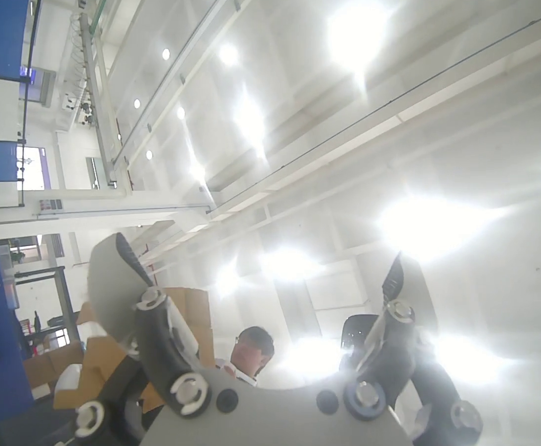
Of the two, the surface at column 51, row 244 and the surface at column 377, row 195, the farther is the surface at column 51, row 244.
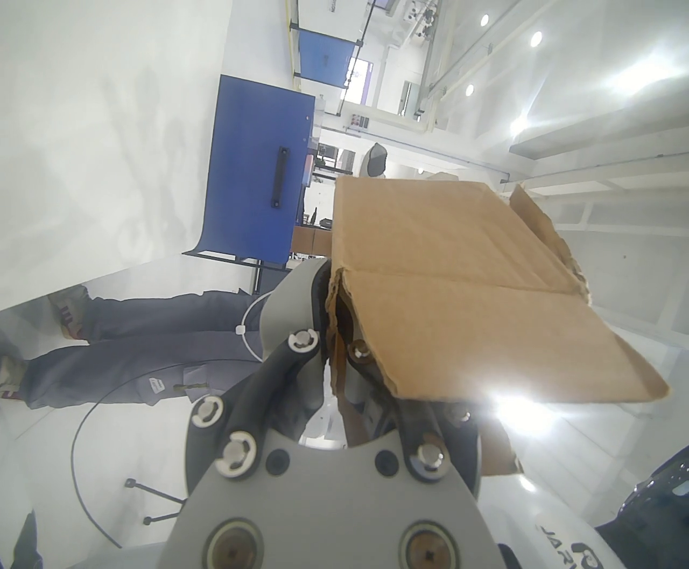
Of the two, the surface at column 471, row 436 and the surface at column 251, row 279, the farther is the surface at column 251, row 279.
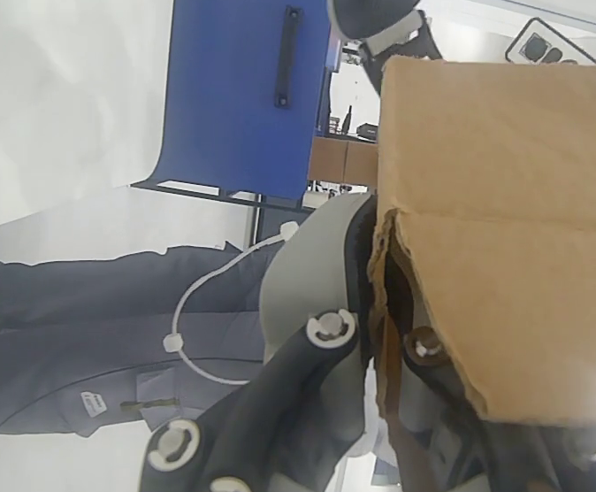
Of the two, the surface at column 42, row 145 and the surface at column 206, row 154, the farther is the surface at column 206, row 154.
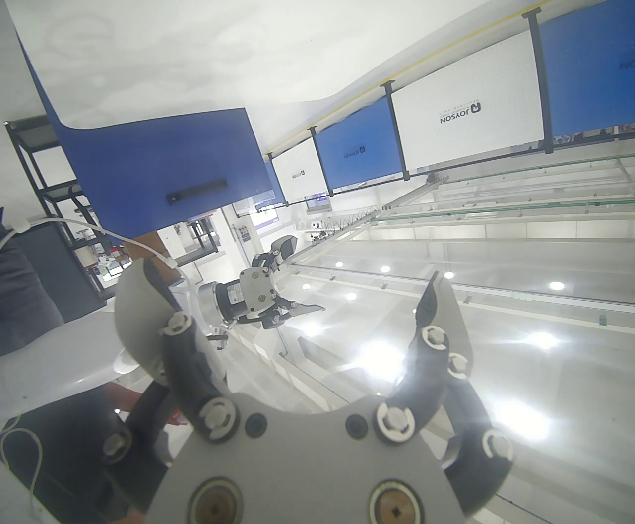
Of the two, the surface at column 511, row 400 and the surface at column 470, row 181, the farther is the surface at column 470, row 181.
